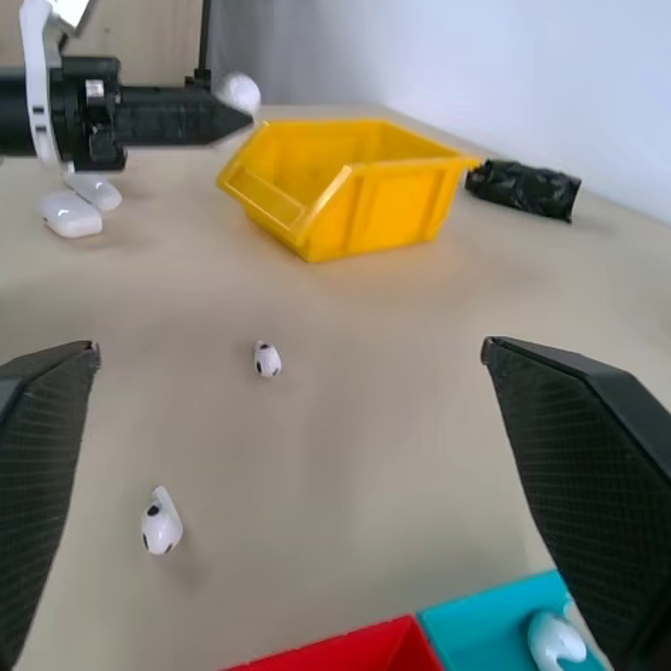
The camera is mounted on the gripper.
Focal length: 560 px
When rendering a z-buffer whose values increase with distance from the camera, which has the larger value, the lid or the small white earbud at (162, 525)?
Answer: the small white earbud
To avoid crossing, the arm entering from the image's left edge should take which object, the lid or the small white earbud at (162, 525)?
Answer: the small white earbud
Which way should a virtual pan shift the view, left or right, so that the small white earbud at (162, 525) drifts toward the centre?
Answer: left
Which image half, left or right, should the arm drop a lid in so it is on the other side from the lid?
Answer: left
